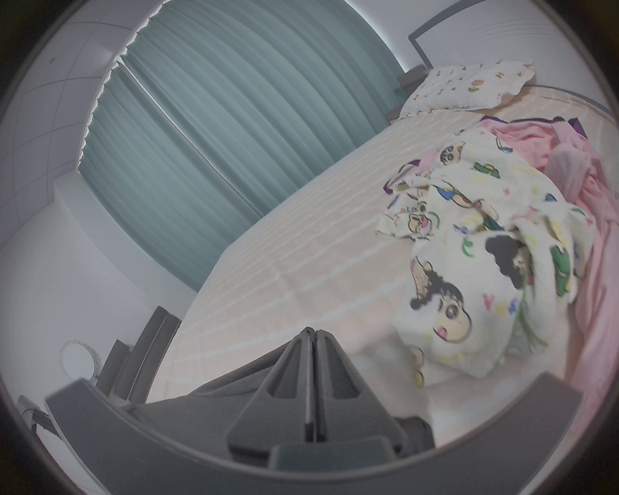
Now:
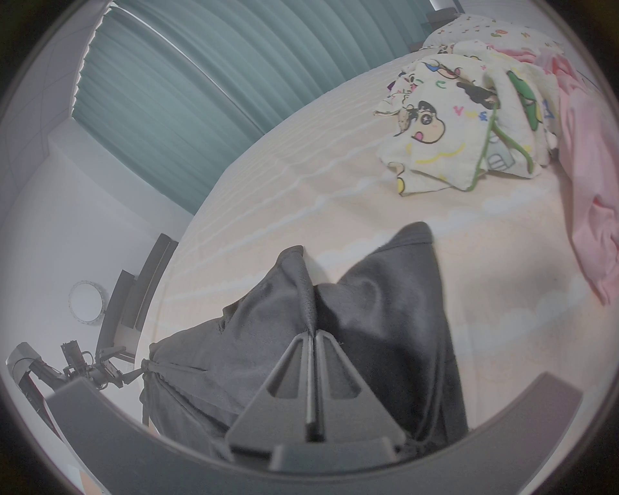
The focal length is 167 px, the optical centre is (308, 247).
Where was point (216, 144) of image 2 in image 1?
[214, 223]
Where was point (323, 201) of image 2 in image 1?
hidden
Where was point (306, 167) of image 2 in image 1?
[312, 306]
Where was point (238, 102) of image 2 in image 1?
[234, 184]
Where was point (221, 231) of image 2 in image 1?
[226, 355]
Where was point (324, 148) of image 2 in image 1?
[328, 280]
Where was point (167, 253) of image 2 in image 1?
[164, 328]
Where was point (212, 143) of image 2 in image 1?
[211, 221]
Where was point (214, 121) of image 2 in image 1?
[212, 201]
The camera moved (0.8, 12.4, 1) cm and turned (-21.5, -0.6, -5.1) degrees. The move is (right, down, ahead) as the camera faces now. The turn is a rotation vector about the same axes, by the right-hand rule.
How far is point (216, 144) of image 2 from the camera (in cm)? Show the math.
Match in image 1: (214, 223)
Lens distortion: too large to triangulate
Estimated depth: about 136.2 cm
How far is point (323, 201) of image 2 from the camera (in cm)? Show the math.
Match in image 1: hidden, so can't triangulate
Estimated depth: about 18.4 cm
